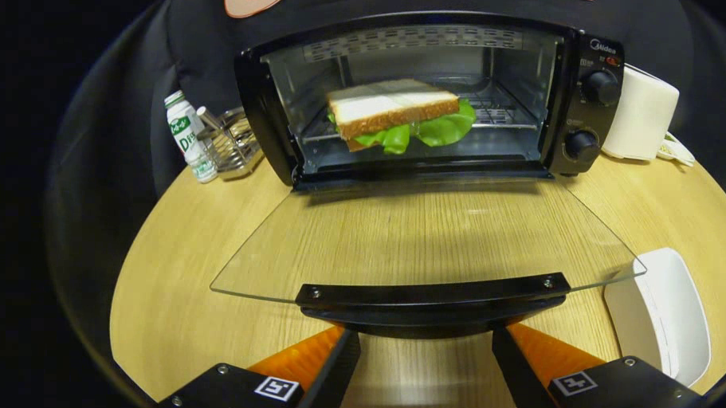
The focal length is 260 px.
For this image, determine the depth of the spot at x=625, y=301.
Close to 3.7 in.
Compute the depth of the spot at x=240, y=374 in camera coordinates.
Maybe 2.9 in.
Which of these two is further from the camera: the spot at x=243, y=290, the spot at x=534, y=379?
The spot at x=243, y=290 is further away.
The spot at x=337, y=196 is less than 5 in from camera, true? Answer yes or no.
No
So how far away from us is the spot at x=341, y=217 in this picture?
9.8 in from the camera.
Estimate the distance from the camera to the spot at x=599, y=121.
Depth: 5.9 in.
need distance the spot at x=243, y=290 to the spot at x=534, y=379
Straight line: 8.9 in.
